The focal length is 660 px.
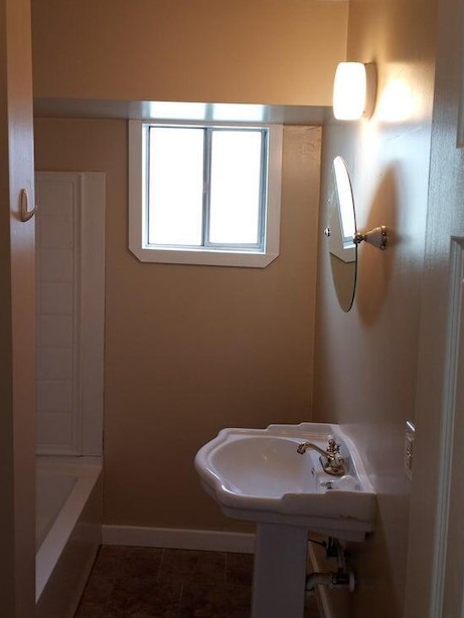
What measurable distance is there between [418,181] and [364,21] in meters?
0.98

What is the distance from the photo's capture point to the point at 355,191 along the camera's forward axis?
7.73 feet

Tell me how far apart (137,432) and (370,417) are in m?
1.52

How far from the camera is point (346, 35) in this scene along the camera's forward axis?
2.63 metres

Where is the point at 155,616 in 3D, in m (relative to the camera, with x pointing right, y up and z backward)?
(-0.31, -1.25, -2.72)

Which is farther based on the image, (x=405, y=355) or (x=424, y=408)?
(x=405, y=355)

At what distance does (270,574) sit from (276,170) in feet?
5.81

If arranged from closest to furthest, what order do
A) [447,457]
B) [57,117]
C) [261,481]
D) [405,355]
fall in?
[447,457] → [405,355] → [261,481] → [57,117]

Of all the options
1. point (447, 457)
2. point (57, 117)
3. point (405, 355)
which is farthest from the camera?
point (57, 117)

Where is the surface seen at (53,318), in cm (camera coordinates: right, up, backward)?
(-87, -4, -318)

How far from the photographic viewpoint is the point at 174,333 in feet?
10.4

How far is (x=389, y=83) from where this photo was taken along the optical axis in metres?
1.91

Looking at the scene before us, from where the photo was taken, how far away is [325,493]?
1.97 m

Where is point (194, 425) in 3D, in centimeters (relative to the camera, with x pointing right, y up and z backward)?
(-18, -57, -324)

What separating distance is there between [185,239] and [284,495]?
5.47 ft

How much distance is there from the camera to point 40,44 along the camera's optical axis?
2.58 m

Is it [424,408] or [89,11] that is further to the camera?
[89,11]

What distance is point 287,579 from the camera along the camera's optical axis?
2.17m

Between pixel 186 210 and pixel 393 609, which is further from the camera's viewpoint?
pixel 186 210

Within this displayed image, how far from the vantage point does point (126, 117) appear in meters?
3.00

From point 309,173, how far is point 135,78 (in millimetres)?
949

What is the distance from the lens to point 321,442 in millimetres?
2480

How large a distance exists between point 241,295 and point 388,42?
4.88 ft
